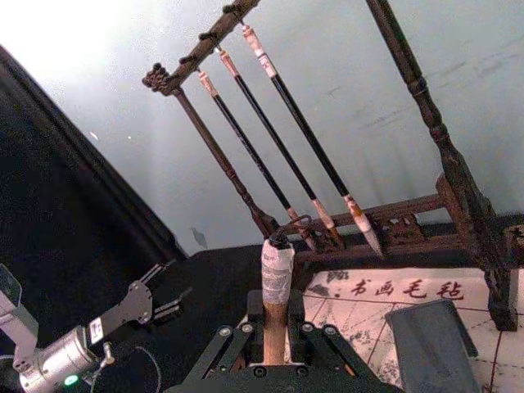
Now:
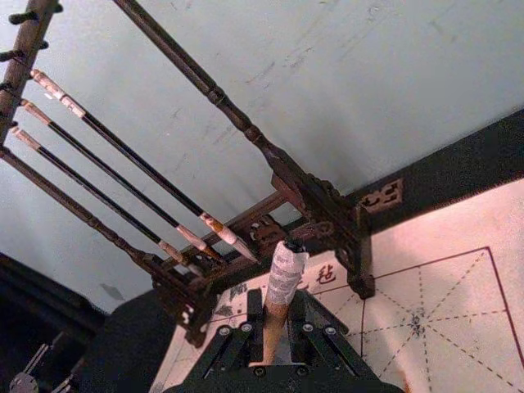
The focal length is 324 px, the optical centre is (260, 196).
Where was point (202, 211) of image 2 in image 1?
[347, 193]
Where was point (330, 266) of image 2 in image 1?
[457, 284]
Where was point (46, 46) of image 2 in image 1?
[256, 5]
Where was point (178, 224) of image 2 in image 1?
[315, 198]
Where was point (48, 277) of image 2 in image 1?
[150, 208]
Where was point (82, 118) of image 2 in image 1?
[271, 78]
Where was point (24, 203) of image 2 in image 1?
[155, 139]
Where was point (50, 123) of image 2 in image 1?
[237, 76]
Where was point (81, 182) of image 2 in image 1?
[240, 136]
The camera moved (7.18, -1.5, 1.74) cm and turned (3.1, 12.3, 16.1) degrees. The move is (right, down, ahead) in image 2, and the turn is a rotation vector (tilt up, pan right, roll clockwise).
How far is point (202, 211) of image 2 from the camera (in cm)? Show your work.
Same point in image 1: (347, 193)
Lens distortion: small
With the camera's turn undone = (347, 193) rotated by (-3.1, -12.3, -16.1) degrees = (275, 197)
Disparity in x = 275 - 202 = 73 px
Pixels from centre = 275 - 260 = 15 px
Depth = (focal length · move right - pixels from centre · move ahead) / disparity = (324 · 7.18 - 15 · 1.74) / 73 = (2326.32 - 26.1) / 73 = 2300.22 / 73 = 31.5 cm
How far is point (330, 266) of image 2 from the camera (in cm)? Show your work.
Same point in image 1: (457, 284)
Lens distortion: small
With the camera's turn undone = (457, 284) rotated by (-3.1, -12.3, -16.1) degrees = (391, 249)
Disparity in x = 391 - 330 = 61 px
Pixels from centre = 391 - 260 = 131 px
Depth = (focal length · move right - pixels from centre · move ahead) / disparity = (324 · 7.18 - 131 · 1.74) / 61 = (2326.32 - 227.94) / 61 = 2098.38 / 61 = 34.4 cm
